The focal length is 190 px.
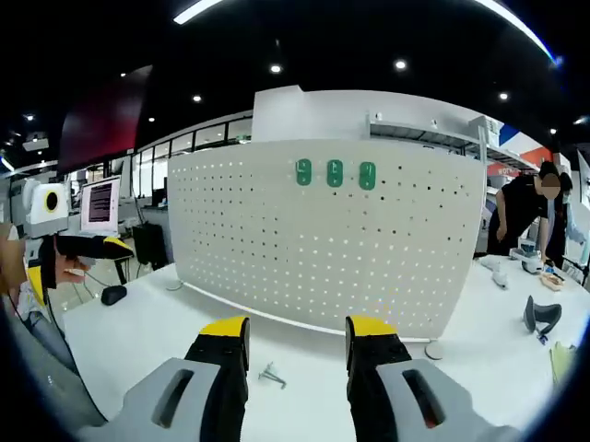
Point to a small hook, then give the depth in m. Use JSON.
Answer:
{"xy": [271, 374], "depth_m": 0.247}

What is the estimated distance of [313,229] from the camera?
1.083ft

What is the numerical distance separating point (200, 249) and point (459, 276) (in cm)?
56.6

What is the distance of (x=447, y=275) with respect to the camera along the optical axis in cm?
26.4

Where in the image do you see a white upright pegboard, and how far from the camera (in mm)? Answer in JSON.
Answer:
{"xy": [341, 249], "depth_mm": 321}

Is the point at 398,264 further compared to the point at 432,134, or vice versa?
the point at 432,134

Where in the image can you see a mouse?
[113,295]

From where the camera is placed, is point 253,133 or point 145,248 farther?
point 253,133

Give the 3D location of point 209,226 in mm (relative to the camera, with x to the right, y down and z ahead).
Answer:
(-201, -1, 411)

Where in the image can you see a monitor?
(99, 204)

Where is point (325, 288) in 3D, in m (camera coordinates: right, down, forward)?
(0.051, 0.114, 0.347)

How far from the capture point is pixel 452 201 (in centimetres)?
24.1

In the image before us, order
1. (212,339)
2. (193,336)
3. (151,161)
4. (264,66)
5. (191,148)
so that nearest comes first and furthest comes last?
(212,339), (193,336), (264,66), (191,148), (151,161)

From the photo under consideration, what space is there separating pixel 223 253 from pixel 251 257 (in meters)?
0.076

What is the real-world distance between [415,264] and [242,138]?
151.10 inches

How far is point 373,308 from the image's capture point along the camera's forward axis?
324mm

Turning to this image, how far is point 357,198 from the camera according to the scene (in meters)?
0.295

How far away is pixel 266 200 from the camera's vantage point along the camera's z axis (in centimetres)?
34.8

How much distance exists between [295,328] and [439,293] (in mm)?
299

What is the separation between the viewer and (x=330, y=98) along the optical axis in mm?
2378

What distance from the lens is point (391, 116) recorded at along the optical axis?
2181 mm
